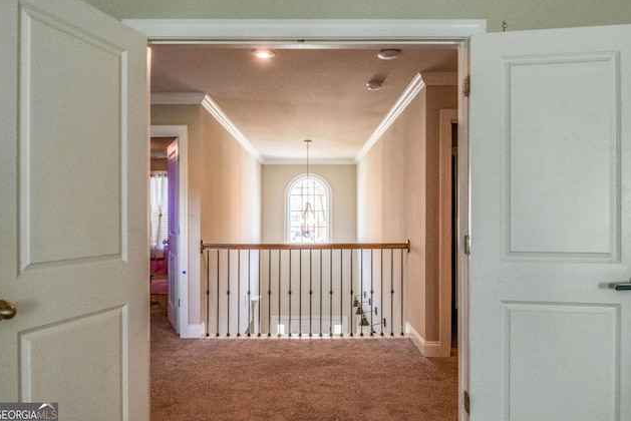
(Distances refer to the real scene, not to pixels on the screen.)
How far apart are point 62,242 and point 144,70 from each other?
842 mm

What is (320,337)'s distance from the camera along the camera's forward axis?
3.78 meters

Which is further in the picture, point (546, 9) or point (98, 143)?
point (546, 9)

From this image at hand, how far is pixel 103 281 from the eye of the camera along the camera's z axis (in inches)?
58.0

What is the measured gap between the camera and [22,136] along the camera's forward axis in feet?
4.10

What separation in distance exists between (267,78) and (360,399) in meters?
2.77

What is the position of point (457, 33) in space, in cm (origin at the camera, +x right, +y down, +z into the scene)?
(66, -82, 168)

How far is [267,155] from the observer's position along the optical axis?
326 inches

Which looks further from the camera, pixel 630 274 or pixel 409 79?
pixel 409 79

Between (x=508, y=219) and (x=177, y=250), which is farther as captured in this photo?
(x=177, y=250)

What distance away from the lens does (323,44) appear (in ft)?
5.70

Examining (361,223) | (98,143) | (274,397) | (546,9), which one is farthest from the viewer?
(361,223)

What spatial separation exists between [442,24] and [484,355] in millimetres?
1515

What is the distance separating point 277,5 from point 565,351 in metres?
2.01

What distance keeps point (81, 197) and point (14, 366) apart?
0.61 meters

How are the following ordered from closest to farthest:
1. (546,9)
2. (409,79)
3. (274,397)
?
(546,9), (274,397), (409,79)

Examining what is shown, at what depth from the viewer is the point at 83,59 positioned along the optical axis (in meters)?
1.41

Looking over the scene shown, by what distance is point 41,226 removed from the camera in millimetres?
1289

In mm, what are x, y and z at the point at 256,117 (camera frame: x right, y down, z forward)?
(-788, -1234, 4814)

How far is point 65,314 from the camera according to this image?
4.42 feet

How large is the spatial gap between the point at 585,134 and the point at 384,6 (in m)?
1.05

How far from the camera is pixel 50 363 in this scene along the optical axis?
131 centimetres

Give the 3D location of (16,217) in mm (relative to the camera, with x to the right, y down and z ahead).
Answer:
(-1021, 22, 1235)
